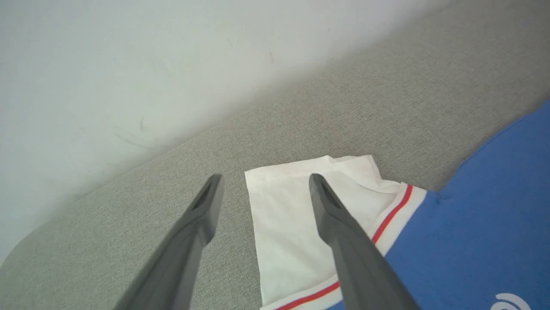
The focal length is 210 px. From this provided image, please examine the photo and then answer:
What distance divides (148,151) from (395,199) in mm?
384

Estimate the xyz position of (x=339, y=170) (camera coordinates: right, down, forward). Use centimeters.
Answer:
(6.8, 2.2, 21.6)

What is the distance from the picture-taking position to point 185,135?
38.6cm

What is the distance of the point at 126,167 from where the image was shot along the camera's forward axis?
0.38 meters

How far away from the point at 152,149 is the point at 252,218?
0.855 feet

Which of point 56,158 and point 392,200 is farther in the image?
point 56,158

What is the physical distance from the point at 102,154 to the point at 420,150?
447 mm

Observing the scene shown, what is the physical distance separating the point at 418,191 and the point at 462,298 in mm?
83

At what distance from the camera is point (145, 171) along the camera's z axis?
28.9 cm

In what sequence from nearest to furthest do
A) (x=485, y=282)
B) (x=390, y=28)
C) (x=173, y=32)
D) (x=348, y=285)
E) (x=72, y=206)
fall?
(x=348, y=285) < (x=485, y=282) < (x=173, y=32) < (x=72, y=206) < (x=390, y=28)

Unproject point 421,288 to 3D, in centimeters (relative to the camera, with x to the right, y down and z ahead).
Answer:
(11.3, 10.6, 15.4)

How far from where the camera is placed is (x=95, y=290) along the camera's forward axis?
0.715 ft

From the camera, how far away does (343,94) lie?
0.902 ft

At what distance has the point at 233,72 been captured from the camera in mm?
332

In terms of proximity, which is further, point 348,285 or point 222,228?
point 222,228

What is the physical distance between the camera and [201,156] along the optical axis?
278mm

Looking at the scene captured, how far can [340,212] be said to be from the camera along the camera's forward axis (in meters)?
0.08

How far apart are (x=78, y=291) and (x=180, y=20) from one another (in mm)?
327

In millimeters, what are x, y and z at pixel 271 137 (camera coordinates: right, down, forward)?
(-1, -14, 265)

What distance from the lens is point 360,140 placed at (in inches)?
9.16

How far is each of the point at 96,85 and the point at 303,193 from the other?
283mm

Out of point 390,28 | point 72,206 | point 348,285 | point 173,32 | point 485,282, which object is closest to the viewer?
point 348,285

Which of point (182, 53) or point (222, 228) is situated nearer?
point (222, 228)
